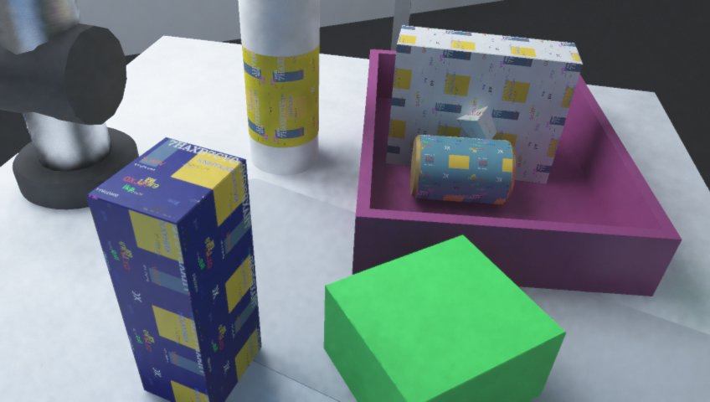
How far does the can at column 462, row 169 lie from the point of view of this shot? Answer in a sentence.
Answer:
The scene depth at the can at column 462, row 169 is 0.622 m.
whether point column 249, row 101 is farther from the viewer than point column 450, row 378
Answer:
Yes
does the camera sit more than 0.17 m from the box at column 439, row 331
Answer:
Yes
Determine the distance from point column 120, row 336 to point column 517, row 338. Answer in a sentence.
Answer:
The distance from point column 120, row 336 to point column 517, row 338 is 0.335 m.
